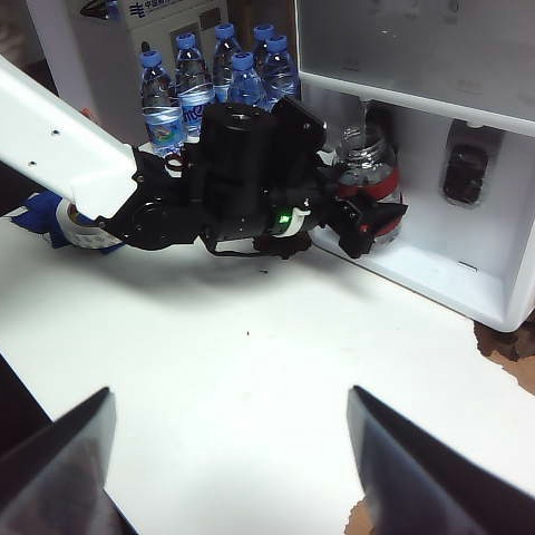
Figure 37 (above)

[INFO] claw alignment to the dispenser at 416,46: Right 15.0 centimeters; up 2.1 centimeters
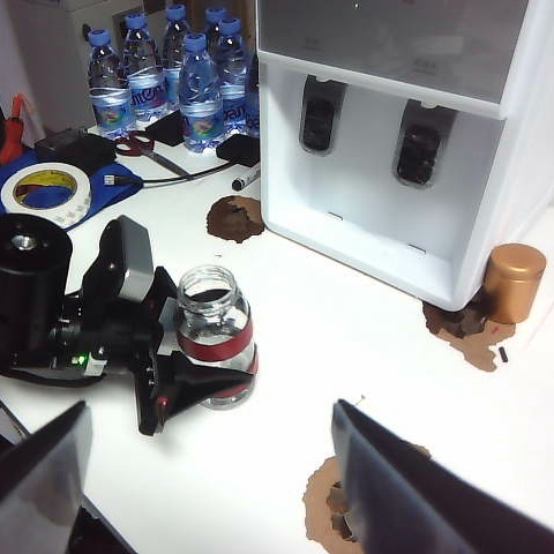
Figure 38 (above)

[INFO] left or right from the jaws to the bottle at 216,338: Right
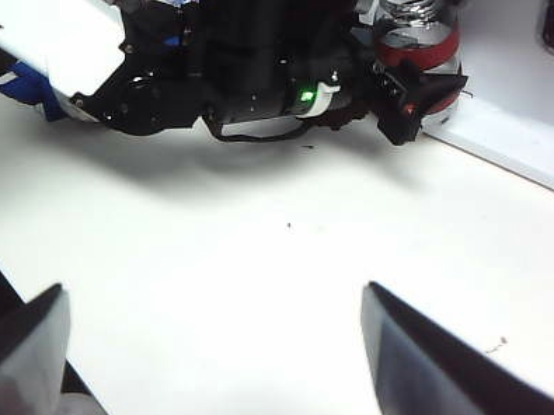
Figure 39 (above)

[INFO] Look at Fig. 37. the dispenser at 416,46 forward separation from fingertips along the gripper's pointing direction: 36.1 centimeters
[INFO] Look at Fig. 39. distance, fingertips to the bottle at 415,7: 43.1 centimeters
